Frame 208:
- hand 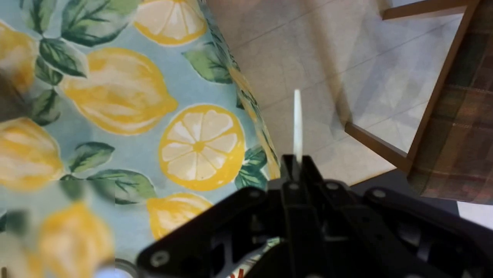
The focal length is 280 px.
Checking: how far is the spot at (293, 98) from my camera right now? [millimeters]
About 987 millimetres
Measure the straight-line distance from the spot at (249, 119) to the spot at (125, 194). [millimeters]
About 127 millimetres
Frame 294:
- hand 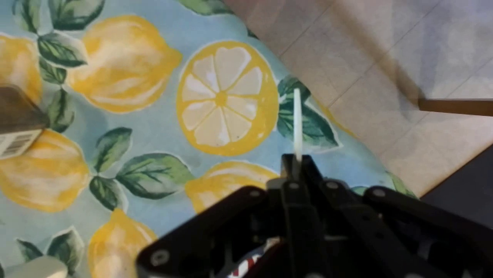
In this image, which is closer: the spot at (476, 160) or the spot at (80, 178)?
The spot at (80, 178)
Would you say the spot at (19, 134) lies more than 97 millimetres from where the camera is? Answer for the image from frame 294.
Yes
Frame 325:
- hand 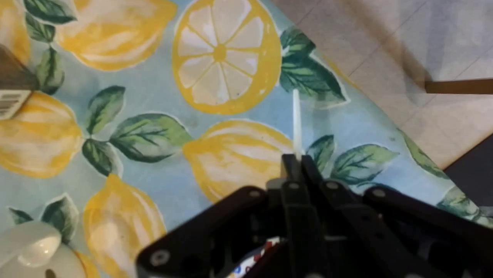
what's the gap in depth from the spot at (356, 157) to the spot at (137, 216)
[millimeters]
About 28 millimetres
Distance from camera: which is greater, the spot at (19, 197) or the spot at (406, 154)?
The spot at (19, 197)
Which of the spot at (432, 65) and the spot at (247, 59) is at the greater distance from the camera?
The spot at (432, 65)
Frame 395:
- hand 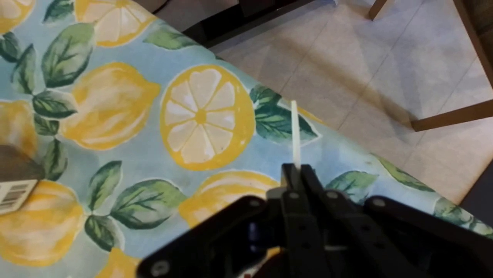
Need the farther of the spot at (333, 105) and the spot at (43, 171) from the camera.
The spot at (333, 105)
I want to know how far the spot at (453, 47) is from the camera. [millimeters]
About 885 millimetres
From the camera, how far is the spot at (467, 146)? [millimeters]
About 871 millimetres
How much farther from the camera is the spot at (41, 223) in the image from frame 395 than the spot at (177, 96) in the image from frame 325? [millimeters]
29 millimetres
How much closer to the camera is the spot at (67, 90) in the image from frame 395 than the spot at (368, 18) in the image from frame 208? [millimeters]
698 millimetres
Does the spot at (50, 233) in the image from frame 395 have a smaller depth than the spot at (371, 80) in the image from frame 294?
Yes
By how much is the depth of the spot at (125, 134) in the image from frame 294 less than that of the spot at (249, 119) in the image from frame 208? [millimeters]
41 millimetres
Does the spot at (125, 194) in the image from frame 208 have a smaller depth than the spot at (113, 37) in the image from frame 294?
No
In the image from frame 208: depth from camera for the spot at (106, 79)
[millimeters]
About 221 millimetres
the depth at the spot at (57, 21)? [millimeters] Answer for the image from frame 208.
About 206 millimetres
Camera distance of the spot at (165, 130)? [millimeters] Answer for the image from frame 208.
About 233 millimetres
